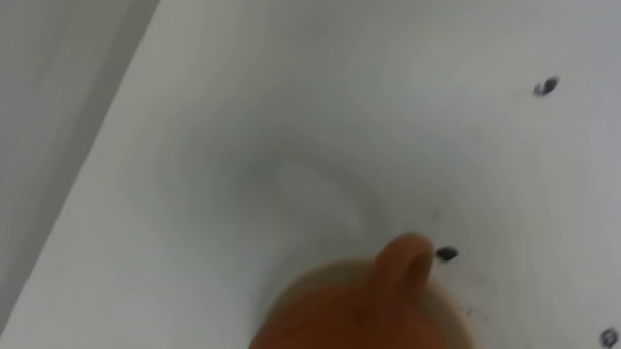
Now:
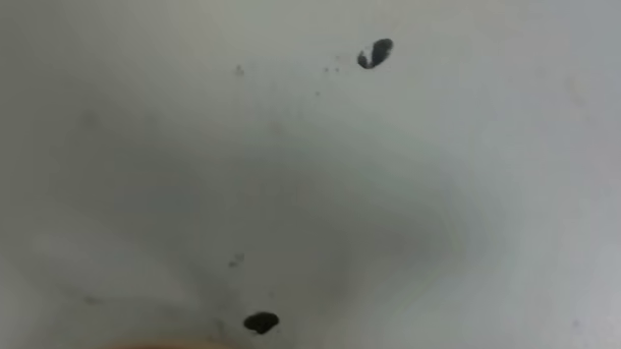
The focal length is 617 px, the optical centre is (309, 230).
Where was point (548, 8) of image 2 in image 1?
out of view
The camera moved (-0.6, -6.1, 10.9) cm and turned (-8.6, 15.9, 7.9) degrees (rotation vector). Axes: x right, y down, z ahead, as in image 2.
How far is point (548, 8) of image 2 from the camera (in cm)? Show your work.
In image 1: out of view, so can't triangulate
Estimated depth: about 14.3 cm
